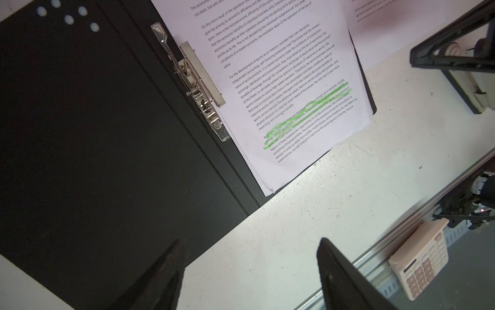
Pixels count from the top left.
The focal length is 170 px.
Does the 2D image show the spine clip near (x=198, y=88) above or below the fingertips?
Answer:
Above.
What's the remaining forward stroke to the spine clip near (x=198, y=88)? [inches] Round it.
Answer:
About 6 in.
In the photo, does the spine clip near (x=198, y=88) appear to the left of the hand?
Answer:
Yes.
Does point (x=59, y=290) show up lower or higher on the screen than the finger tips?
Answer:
Lower.
